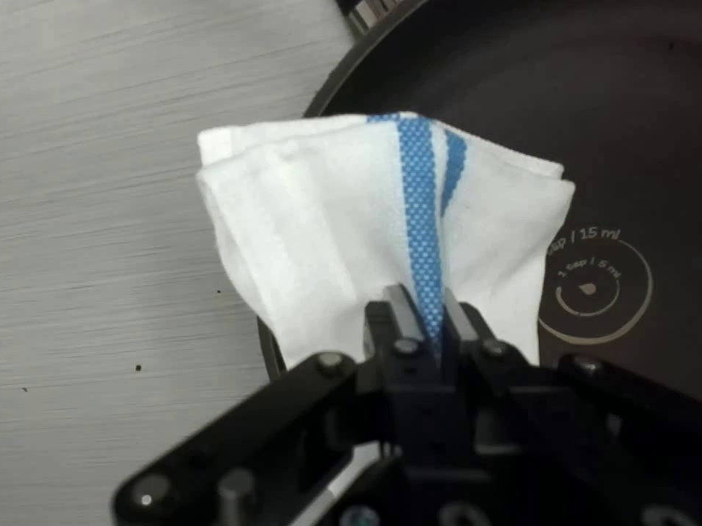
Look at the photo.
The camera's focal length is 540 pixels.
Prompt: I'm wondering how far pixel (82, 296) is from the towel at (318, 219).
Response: 0.227 m

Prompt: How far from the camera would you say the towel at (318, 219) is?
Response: 0.164 m

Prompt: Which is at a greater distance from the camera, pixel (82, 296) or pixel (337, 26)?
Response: Pixel (82, 296)

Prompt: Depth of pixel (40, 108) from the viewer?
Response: 0.297 m

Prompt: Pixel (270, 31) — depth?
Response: 0.268 m

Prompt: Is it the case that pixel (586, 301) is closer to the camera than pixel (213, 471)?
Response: Nope

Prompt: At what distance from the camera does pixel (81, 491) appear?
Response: 0.365 m

